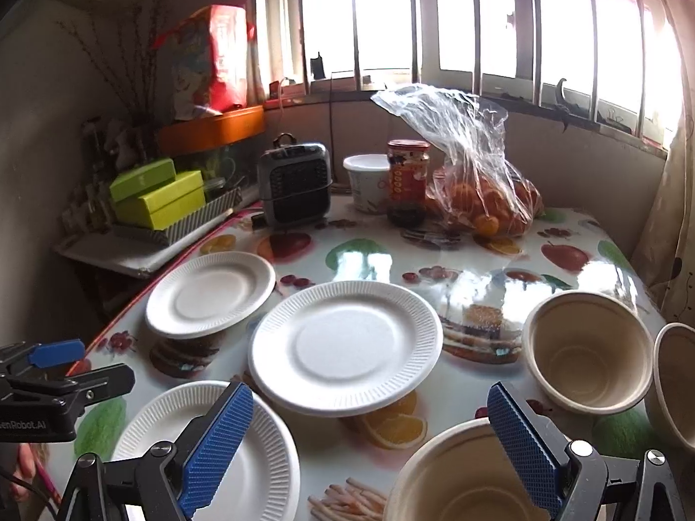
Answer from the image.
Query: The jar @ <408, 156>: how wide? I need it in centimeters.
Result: roughly 5.6 centimeters
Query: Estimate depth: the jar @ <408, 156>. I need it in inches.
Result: roughly 16.0 inches
